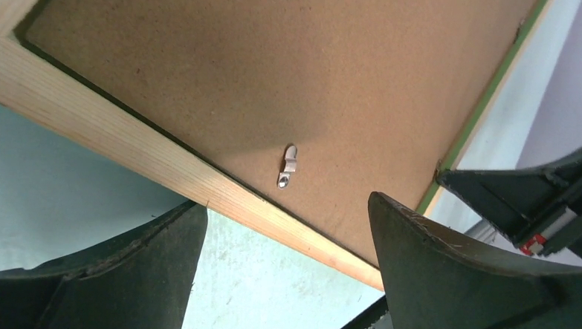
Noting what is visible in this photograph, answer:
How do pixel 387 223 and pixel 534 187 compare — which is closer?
pixel 387 223

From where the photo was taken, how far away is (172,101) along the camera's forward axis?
12.1cm

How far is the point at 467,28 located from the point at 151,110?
0.889 ft

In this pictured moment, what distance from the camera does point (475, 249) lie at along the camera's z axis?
0.08 meters

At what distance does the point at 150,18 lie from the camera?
0.352 ft

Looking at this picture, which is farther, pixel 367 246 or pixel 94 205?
pixel 367 246

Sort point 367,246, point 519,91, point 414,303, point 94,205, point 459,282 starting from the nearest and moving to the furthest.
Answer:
point 459,282, point 414,303, point 94,205, point 367,246, point 519,91

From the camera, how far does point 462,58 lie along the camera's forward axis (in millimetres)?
284

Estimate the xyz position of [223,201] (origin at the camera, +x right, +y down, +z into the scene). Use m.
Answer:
(-0.031, 0.017, 0.146)

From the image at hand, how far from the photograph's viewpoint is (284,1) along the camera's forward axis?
0.462 feet

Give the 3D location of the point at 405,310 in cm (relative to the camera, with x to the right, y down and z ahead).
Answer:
(3.7, 4.8, 10.5)

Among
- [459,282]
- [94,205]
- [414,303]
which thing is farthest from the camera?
[94,205]

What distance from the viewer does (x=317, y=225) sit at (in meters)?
0.21

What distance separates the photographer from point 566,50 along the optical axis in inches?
22.15

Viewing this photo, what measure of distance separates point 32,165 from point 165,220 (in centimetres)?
4.5

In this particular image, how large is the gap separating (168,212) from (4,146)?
0.172 feet

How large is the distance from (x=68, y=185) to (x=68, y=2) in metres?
0.06

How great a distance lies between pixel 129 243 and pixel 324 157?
12.8 cm

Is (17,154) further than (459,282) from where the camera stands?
Yes

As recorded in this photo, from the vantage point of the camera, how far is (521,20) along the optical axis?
356 millimetres

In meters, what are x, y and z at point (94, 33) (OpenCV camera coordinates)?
(-0.062, -0.041, 0.098)

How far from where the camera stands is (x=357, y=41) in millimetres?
182

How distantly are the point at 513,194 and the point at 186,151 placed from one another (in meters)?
0.29
